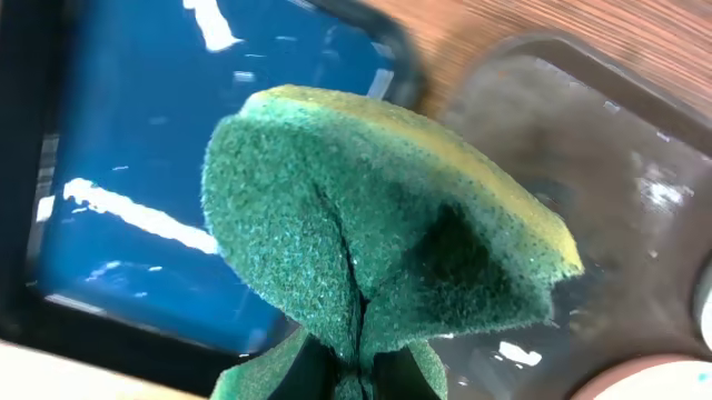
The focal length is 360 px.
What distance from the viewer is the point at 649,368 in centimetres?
29.3

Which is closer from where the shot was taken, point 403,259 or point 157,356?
point 403,259

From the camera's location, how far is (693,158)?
0.238 meters

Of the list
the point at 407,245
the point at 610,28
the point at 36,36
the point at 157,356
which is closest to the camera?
the point at 407,245

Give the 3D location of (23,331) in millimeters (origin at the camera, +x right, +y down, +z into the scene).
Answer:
(-216, 85, 232)

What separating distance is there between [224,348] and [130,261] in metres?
0.096

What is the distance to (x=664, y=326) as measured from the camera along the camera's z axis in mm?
292

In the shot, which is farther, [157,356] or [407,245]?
[157,356]

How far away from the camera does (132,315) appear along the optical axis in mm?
268

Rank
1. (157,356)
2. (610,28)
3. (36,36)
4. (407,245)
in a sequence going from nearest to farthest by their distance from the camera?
(407,245), (36,36), (610,28), (157,356)

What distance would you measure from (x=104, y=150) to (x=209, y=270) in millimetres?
102

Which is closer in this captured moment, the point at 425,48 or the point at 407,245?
the point at 407,245

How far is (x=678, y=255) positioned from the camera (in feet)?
0.876

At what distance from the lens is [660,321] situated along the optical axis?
290mm

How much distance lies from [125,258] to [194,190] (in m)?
0.075

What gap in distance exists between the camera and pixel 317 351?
0.229 ft

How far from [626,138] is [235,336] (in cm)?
31.0

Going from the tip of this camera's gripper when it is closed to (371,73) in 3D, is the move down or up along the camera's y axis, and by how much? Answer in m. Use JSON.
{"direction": "up", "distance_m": 0.108}

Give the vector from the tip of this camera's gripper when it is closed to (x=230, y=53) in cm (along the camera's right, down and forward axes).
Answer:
(-7.1, -11.7, 10.9)

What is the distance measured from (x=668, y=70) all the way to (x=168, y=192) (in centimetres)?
32.1

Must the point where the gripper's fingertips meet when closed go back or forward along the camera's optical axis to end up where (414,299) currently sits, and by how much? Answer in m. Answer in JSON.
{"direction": "back", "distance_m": 0.029}

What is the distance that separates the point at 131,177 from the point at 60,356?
0.413 ft

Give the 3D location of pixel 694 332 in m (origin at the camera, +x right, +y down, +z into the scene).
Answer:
(0.279, 0.109, 0.296)

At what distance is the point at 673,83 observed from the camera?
222 mm

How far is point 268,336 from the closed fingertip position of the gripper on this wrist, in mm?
209

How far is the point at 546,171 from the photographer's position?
0.239 meters

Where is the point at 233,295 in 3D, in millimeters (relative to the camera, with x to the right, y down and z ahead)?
(-91, 69, 265)
